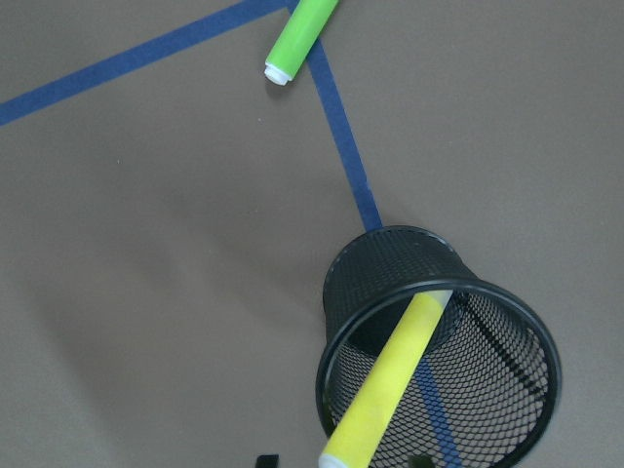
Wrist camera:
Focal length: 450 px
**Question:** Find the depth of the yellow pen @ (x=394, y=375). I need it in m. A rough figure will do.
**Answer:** Depth: 0.17 m.

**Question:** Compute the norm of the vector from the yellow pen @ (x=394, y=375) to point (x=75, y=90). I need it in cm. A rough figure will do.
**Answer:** Best guess: 21 cm.

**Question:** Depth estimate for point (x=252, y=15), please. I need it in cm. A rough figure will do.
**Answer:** The camera is 22 cm from point (x=252, y=15).

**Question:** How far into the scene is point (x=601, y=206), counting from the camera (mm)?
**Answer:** Somewhere near 245 mm.

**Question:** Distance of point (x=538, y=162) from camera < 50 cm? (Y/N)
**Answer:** Y

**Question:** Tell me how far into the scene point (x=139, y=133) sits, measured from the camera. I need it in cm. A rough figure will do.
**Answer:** Around 24 cm.

